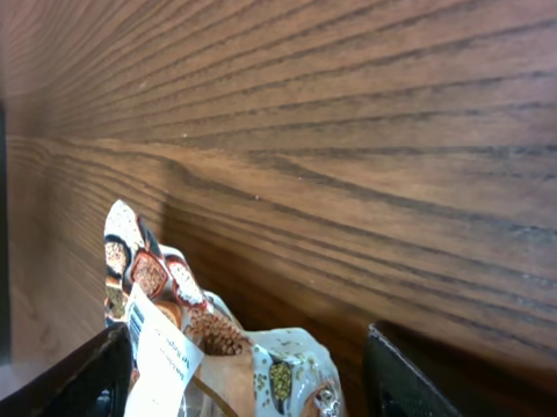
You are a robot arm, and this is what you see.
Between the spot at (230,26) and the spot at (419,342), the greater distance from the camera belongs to the spot at (230,26).
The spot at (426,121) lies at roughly 9 centimeters from the camera.
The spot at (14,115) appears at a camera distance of 36 centimeters.
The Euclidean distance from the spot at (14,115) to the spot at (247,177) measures 35 centimeters.
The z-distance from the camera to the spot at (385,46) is 10 centimeters.
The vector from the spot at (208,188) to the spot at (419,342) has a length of 9 centimeters.
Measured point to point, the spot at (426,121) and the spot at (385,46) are 2 centimeters apart.
